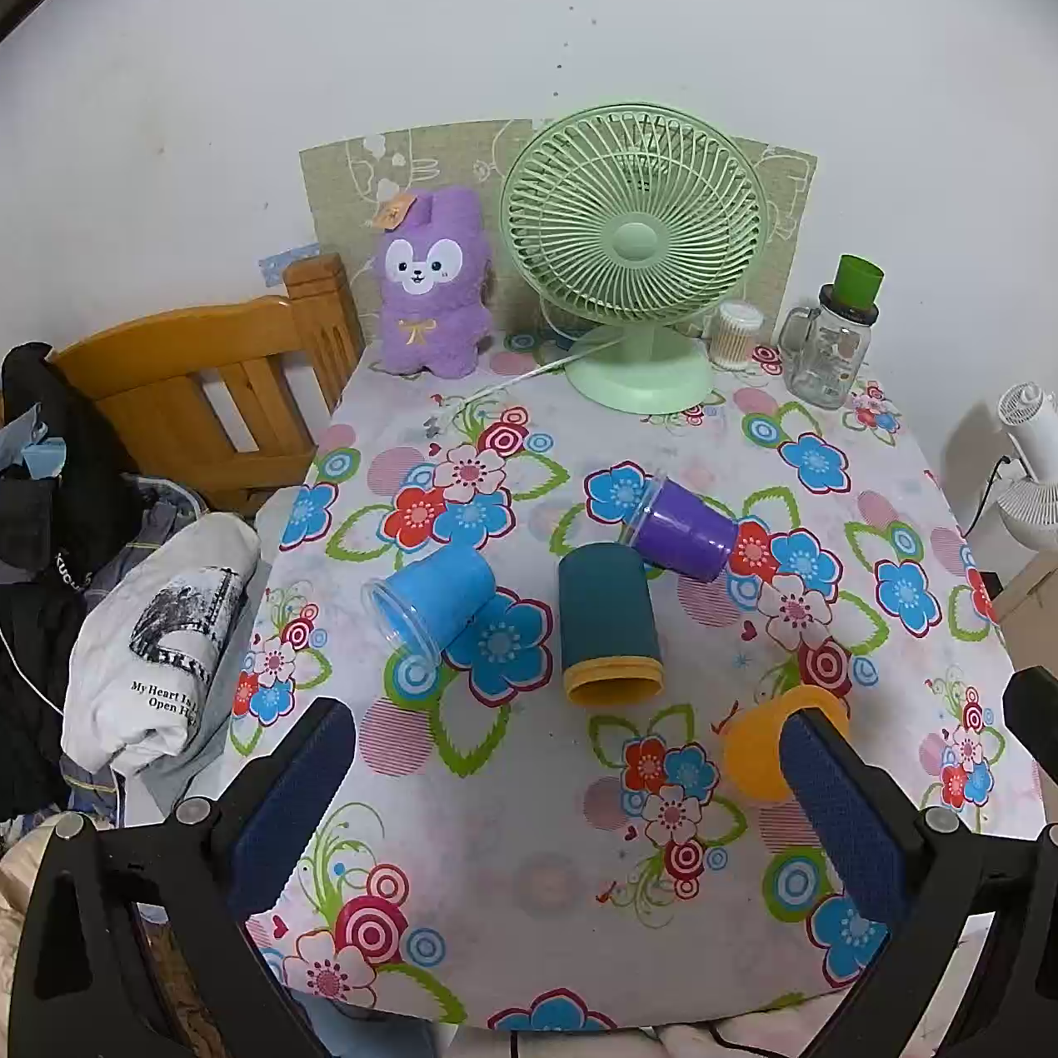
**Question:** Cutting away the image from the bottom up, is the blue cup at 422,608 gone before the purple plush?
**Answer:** yes

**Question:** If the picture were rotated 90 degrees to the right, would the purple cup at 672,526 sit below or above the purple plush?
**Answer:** below

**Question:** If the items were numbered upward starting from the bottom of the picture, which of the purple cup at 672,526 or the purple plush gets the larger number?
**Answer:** the purple plush

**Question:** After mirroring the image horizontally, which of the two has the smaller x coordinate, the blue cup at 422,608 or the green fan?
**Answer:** the green fan

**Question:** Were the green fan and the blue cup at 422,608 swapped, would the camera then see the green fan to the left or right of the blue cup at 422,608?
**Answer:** left

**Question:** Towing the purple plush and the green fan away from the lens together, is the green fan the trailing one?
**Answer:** yes

